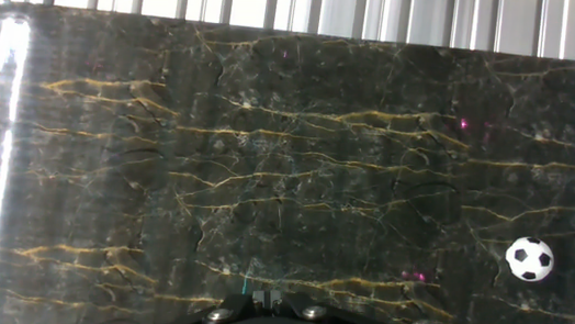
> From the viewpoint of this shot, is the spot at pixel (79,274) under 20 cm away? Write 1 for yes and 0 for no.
0
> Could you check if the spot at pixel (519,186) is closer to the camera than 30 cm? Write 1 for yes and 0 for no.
0
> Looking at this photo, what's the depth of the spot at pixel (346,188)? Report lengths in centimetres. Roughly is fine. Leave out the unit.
44
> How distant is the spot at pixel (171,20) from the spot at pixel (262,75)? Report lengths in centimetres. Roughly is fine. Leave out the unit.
10
